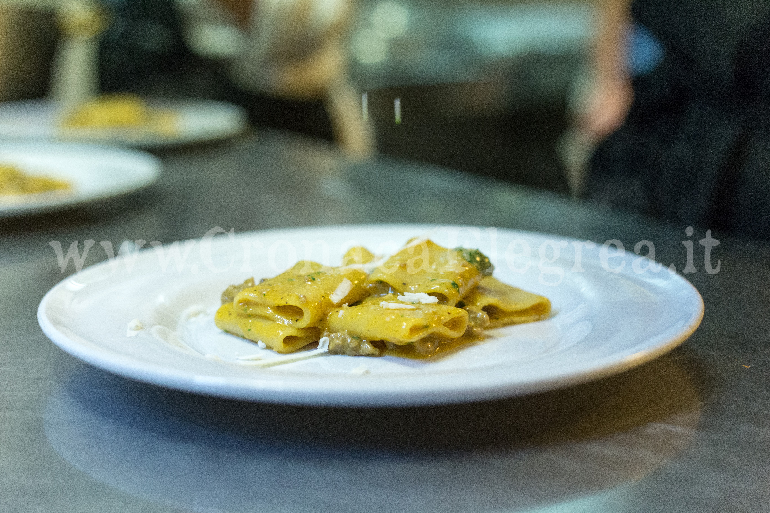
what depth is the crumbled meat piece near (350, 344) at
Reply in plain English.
It's about 477 millimeters away.
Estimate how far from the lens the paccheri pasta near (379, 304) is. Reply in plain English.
I'd say 495 millimeters.
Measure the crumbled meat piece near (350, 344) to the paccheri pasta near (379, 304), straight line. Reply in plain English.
Looks like 28 millimeters.
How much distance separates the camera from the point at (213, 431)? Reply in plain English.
It's about 429 millimeters away.
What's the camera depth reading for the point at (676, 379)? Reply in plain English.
I'd say 468 millimeters.
